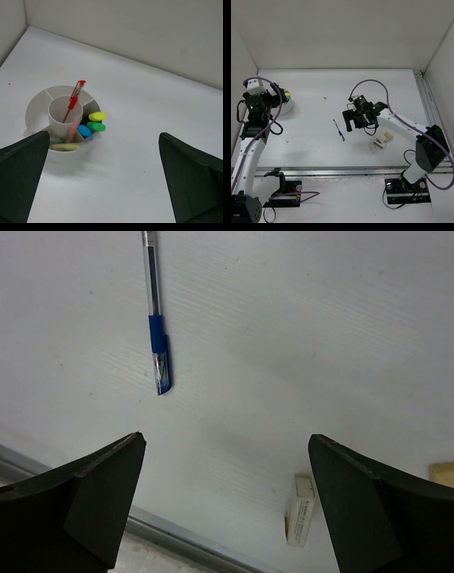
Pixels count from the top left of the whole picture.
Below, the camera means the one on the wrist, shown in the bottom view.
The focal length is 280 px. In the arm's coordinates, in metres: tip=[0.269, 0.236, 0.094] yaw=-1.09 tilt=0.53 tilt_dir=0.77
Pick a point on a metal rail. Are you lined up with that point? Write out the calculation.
Metal rail: at (177, 534)
Going straight down, the gripper lands at: (243, 389)
Gap right in the image ~ -0.074 m
Gap up in the image ~ -0.176 m
Image right, in the arm's axes = (cos(yaw), sin(yaw)) = (cos(-1.09), sin(-1.09)) = (0.462, -0.887)
Image up, in the arm's axes = (-sin(yaw), cos(yaw)) = (0.887, 0.462)
Move = gap right * image right + gap up * image up = -0.074 * (0.462, -0.887) + (-0.176) * (0.887, 0.462) = (-0.190, -0.016) m
Goal = tip + move = (0.269, 0.236) + (-0.190, -0.016) = (0.079, 0.220) m
Length of the move = sqrt((-0.190)**2 + (-0.016)**2) = 0.191 m
Lined up (within 0.02 m)? 0.191 >= 0.02, so no
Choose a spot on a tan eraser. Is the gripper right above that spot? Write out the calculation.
Tan eraser: at (444, 473)
Going straight down, the gripper lands at: (243, 389)
Gap right in the image ~ 0.160 m
Gap up in the image ~ -0.060 m
Image right, in the arm's axes = (cos(yaw), sin(yaw)) = (cos(-1.09), sin(-1.09)) = (0.462, -0.887)
Image up, in the arm's axes = (-sin(yaw), cos(yaw)) = (0.887, 0.462)
Move = gap right * image right + gap up * image up = 0.160 * (0.462, -0.887) + (-0.060) * (0.887, 0.462) = (0.021, -0.170) m
Goal = tip + move = (0.269, 0.236) + (0.021, -0.170) = (0.290, 0.066) m
Length of the move = sqrt(0.021**2 + (-0.170)**2) = 0.171 m
Lined up (within 0.02 m)? 0.171 >= 0.02, so no
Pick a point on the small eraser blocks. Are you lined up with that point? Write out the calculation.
Small eraser blocks: at (301, 510)
Going straight down, the gripper lands at: (243, 389)
Gap right in the image ~ 0.052 m
Gap up in the image ~ -0.093 m
Image right, in the arm's axes = (cos(yaw), sin(yaw)) = (cos(-1.09), sin(-1.09)) = (0.462, -0.887)
Image up, in the arm's axes = (-sin(yaw), cos(yaw)) = (0.887, 0.462)
Move = gap right * image right + gap up * image up = 0.052 * (0.462, -0.887) + (-0.093) * (0.887, 0.462) = (-0.058, -0.089) m
Goal = tip + move = (0.269, 0.236) + (-0.058, -0.089) = (0.211, 0.147) m
Length of the move = sqrt((-0.058)**2 + (-0.089)**2) = 0.106 m
Lined up (within 0.02 m)? 0.106 >= 0.02, so no
